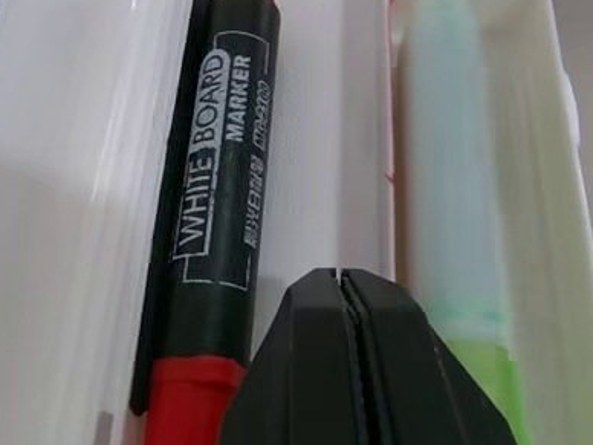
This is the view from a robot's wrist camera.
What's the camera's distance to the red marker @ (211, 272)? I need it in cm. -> 11.2
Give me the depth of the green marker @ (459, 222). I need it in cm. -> 12.3
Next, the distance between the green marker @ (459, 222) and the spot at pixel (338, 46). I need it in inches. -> 2.3
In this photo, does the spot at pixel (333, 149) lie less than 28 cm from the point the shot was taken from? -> yes
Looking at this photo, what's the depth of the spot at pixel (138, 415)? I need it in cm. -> 10.7
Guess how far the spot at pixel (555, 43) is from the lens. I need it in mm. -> 140
